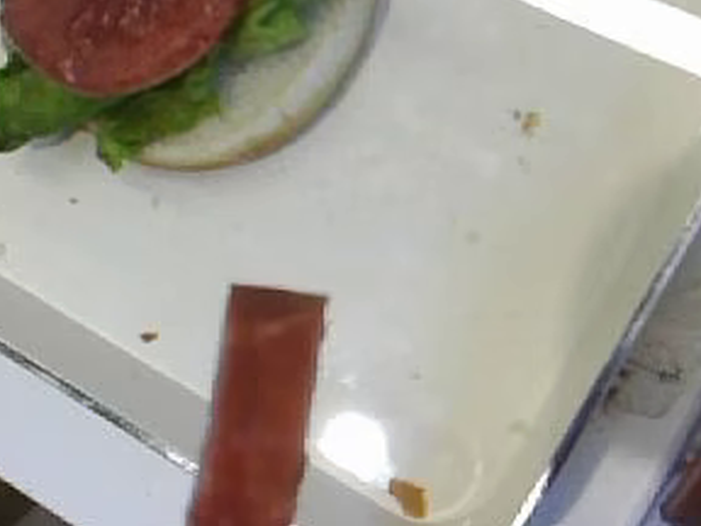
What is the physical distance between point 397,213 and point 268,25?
5.4 centimetres

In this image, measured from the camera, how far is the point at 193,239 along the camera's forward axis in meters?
0.301

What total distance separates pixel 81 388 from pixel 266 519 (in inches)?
7.45

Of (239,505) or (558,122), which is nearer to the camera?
(239,505)

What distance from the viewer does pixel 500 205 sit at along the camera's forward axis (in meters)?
0.282

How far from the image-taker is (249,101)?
0.924 ft

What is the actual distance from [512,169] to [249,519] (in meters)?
0.190

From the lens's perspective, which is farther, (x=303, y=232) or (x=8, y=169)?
(x=8, y=169)

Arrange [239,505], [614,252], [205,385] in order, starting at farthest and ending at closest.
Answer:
[205,385] > [614,252] > [239,505]

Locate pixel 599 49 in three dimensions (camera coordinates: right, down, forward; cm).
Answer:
(5.5, -4.8, 27.7)

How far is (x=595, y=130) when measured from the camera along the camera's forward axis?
0.276 m

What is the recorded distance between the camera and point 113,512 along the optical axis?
30.8cm

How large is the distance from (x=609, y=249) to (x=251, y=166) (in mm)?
88

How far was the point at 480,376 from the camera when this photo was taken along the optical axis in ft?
0.923

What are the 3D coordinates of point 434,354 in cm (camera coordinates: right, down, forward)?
(2.0, 2.2, 28.4)

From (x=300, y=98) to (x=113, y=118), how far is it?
1.81 inches

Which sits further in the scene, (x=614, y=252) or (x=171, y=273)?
(x=171, y=273)

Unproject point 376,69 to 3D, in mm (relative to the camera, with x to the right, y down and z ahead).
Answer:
(6, -47, 290)

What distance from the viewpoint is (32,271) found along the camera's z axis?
1.029ft

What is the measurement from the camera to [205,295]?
300 mm

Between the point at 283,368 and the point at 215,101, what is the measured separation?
0.188 meters

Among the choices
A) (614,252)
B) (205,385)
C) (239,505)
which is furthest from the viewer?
(205,385)

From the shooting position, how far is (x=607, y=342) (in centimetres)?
27.0
